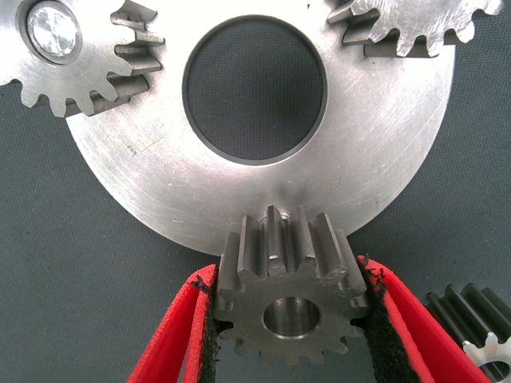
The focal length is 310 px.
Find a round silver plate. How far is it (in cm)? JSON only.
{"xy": [192, 191], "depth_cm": 12.1}
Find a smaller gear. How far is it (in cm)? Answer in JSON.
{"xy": [291, 294], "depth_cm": 7.6}
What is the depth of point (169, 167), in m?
0.116
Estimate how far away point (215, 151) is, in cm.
11.7
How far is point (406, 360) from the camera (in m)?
0.062
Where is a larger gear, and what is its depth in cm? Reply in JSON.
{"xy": [78, 56], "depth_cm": 7.7}
